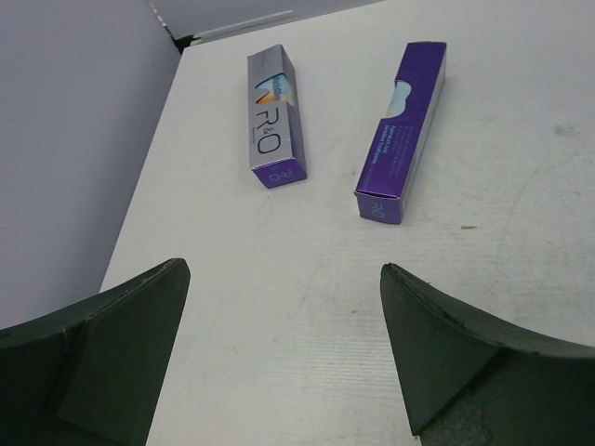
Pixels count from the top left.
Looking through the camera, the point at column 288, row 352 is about 31.6 cm away.
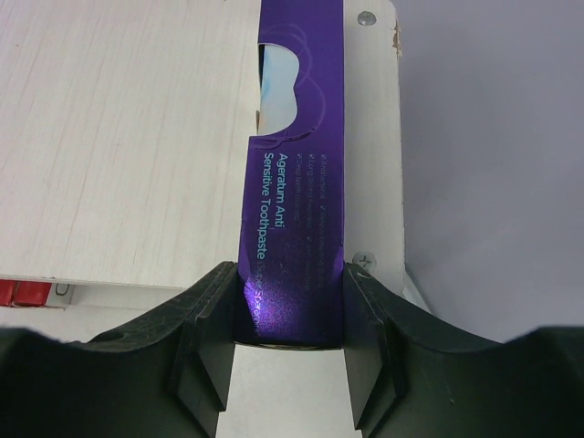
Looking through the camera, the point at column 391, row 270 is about 17.9 cm away.
